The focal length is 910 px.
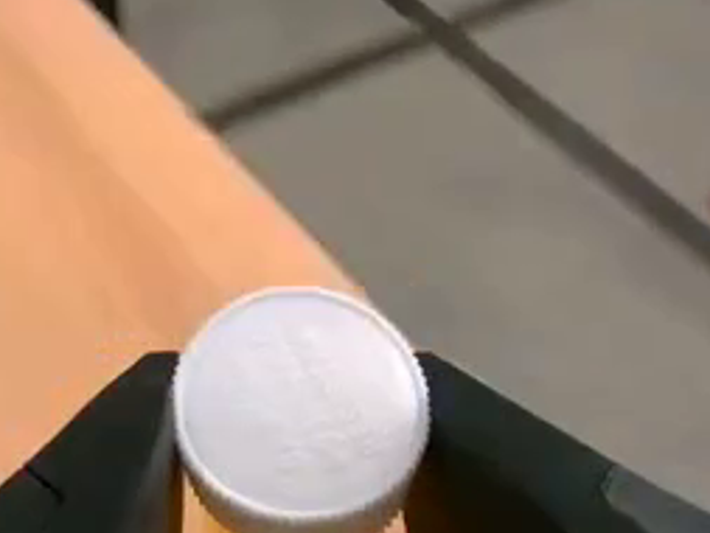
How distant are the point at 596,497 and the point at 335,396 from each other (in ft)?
0.090

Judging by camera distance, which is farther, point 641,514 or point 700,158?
point 700,158

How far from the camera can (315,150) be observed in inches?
65.27

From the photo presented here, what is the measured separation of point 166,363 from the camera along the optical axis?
0.099 metres

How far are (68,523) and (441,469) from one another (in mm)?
39

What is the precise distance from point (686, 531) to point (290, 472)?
1.34 inches

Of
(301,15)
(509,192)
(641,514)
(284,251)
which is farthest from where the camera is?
(301,15)

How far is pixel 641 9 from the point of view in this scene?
205.4 cm

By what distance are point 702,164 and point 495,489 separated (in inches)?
70.35

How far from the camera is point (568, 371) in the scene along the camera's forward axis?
1418 millimetres

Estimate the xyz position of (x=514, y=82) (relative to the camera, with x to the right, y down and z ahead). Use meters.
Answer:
(0.305, -0.362, 1.844)

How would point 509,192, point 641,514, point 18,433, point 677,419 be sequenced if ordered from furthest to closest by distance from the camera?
point 509,192 > point 677,419 > point 18,433 > point 641,514

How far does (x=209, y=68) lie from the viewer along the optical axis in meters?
1.778

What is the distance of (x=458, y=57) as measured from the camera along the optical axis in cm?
187.8

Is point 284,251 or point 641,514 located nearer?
point 641,514

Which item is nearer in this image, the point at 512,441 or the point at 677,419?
the point at 512,441

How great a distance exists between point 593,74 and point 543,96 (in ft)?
0.451

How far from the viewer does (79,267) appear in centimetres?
24.1

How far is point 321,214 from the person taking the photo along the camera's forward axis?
155.7 cm

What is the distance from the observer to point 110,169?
26.5cm

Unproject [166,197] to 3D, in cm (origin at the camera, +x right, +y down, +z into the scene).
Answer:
(-5.5, -2.0, 26.0)

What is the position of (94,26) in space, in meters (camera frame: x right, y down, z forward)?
(-0.091, -0.084, 0.307)

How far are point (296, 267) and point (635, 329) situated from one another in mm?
1316
